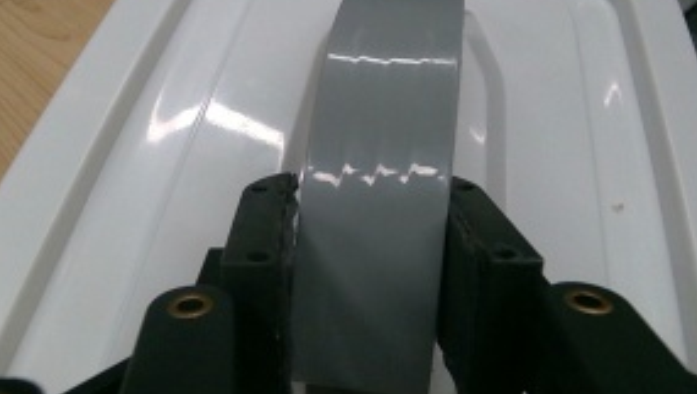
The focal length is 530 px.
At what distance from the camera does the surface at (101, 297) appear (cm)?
~15.3 cm.
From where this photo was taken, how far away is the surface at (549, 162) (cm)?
~20.1 cm.
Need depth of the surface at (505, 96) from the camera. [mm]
~216 mm.
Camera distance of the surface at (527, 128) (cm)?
~20.9 cm.
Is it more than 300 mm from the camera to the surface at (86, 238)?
No.
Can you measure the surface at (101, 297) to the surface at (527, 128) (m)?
~0.162 m.
